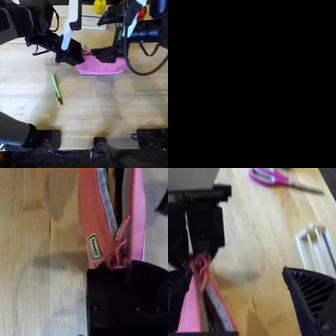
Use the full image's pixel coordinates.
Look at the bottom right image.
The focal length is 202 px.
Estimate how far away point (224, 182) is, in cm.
47.1
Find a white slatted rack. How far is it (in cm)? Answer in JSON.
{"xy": [316, 244], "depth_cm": 43.2}
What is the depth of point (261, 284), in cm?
38.9
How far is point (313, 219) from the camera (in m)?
0.497
